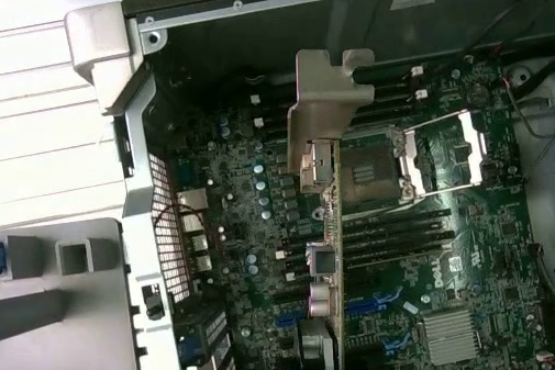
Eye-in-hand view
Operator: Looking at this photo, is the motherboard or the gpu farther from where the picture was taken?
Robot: The motherboard
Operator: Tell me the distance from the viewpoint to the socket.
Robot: Roughly 38.6 cm
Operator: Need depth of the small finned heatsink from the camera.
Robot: Roughly 38.7 cm
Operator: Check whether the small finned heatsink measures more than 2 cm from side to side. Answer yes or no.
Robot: Yes
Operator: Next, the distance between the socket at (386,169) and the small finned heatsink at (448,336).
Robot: Roughly 16.0 cm
